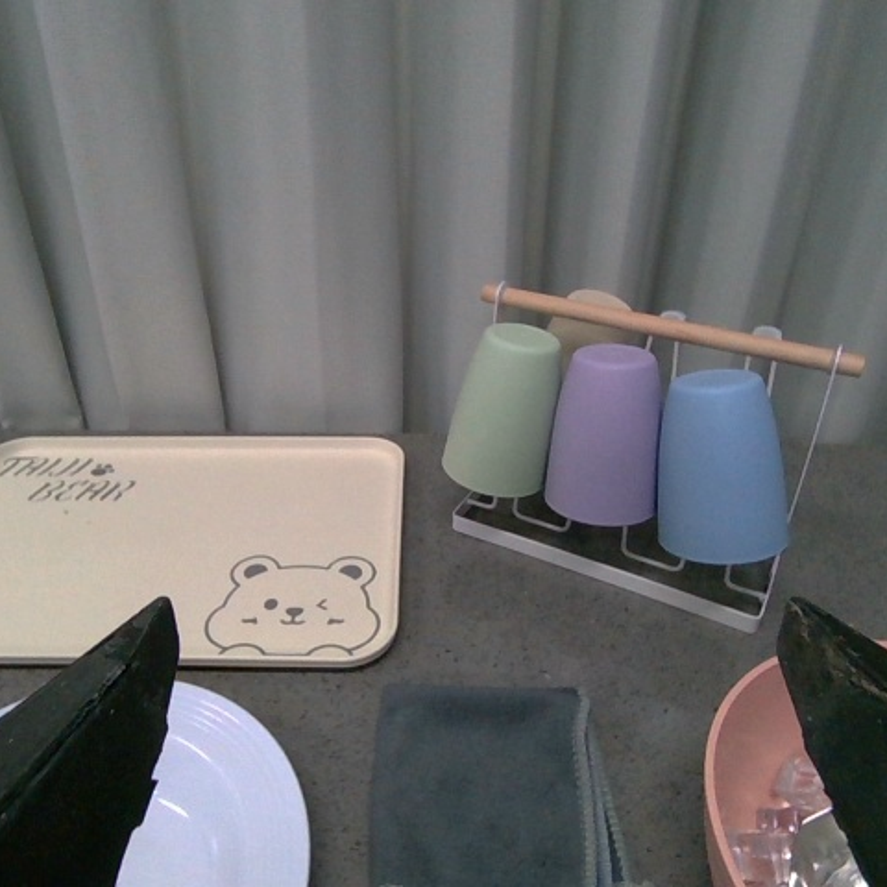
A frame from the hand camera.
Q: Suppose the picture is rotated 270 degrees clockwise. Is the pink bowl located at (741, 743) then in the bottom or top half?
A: Top.
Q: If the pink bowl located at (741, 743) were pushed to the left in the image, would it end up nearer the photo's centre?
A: Yes.
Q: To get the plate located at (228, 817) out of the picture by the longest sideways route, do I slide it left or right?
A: Right.
